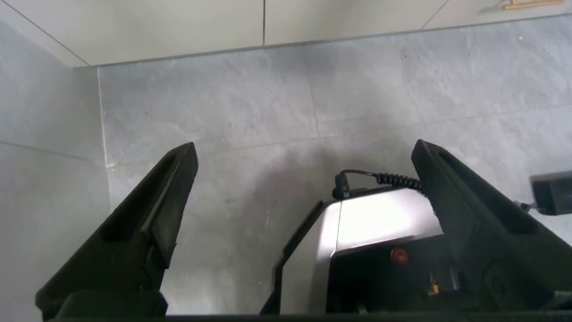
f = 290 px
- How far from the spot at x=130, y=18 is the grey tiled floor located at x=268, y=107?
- 38.1 centimetres.
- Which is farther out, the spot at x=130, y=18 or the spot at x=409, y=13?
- The spot at x=409, y=13.
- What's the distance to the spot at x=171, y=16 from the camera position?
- 55.4 centimetres.
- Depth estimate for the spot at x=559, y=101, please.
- 87.9 centimetres.
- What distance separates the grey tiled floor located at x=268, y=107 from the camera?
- 80.6 centimetres.
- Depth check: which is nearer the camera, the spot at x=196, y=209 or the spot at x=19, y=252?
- The spot at x=19, y=252.
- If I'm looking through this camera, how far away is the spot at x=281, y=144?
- 79.7 centimetres.
